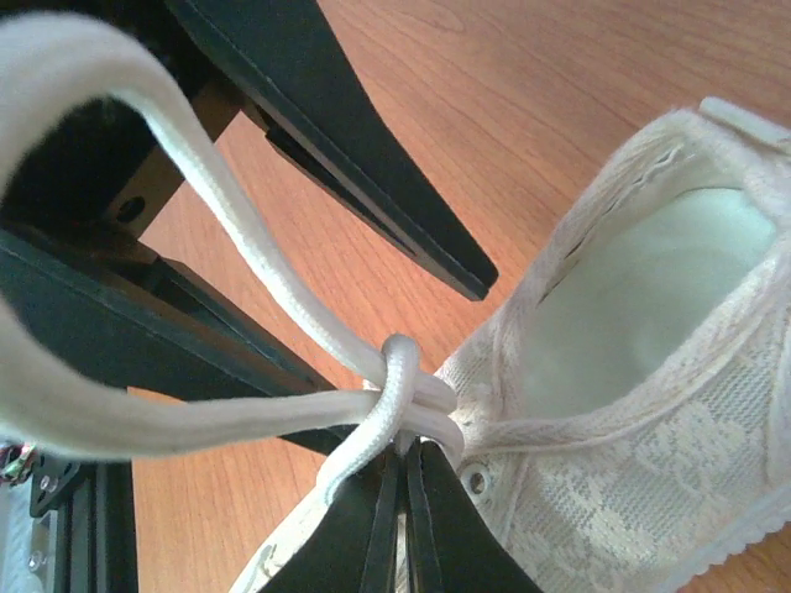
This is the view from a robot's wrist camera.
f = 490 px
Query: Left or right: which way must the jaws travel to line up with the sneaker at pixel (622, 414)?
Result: Right.
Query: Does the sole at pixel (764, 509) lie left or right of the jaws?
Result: Right.
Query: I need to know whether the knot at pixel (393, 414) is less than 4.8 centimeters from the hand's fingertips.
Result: Yes.
